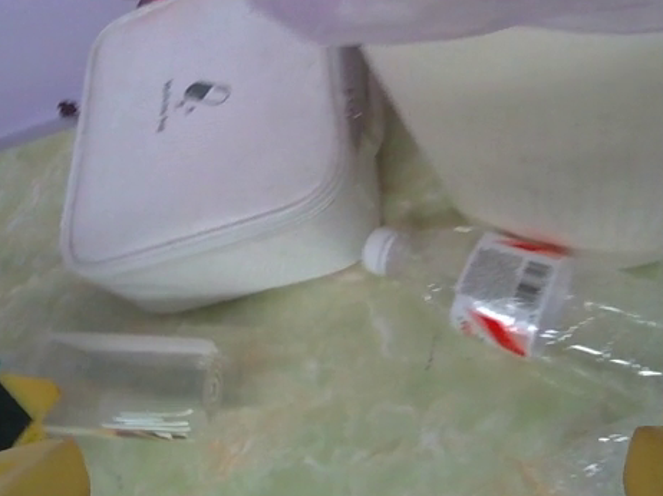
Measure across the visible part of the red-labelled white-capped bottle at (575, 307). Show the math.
Actual size ≈ 5.4 cm
Edge pixels: (557, 364), (589, 267)
Apparent size = √((589 − 557)² + (364 − 267)²) = 102 px
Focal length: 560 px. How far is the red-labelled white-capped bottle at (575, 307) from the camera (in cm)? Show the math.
Depth = focal length × actual size / apparent size = 560 × 5.4 / 102 = 29.6 cm
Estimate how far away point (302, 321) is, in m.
0.411
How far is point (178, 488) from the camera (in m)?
0.391
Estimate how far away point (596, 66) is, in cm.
16.6
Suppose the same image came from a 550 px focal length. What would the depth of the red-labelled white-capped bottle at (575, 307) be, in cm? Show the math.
Depth = focal length × actual size / apparent size = 550 × 5.4 / 102 = 29.1 cm
